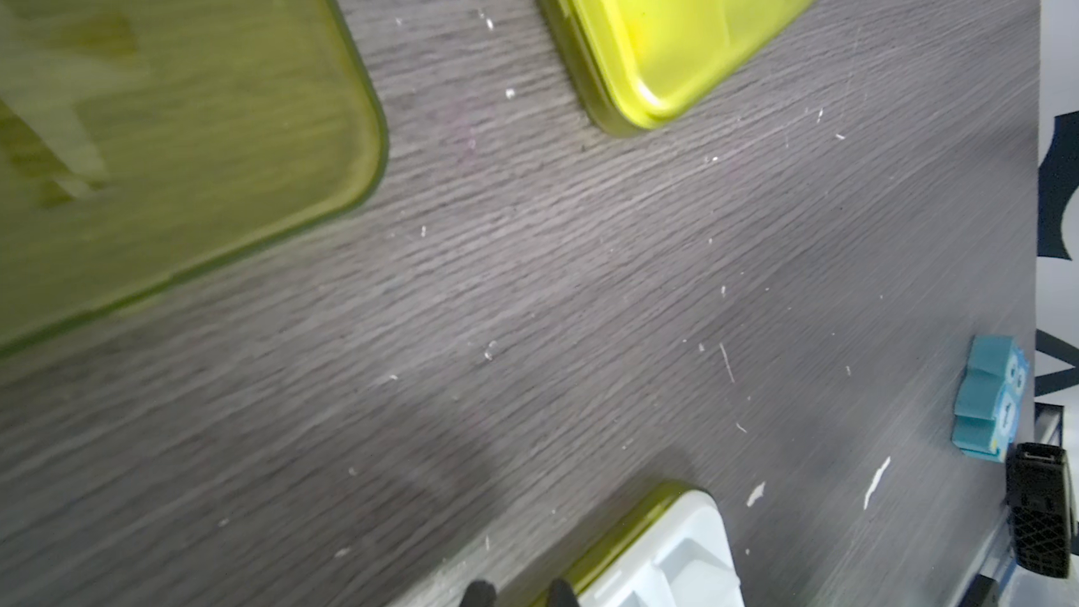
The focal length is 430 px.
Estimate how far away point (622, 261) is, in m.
0.124
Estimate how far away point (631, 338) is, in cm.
12.9
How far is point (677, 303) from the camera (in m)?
0.137
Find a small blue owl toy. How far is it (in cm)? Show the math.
Position in the image: (988, 402)
Opposite edges: (976, 457), (1003, 336)
Size in pixels = √((1003 − 976)² + (457 − 336)²) = 124 px
Real size ≈ 7.6 cm
Depth = focal length × real size ÷ size in pixels = 430 × 7.6 ÷ 124 = 26.4 cm
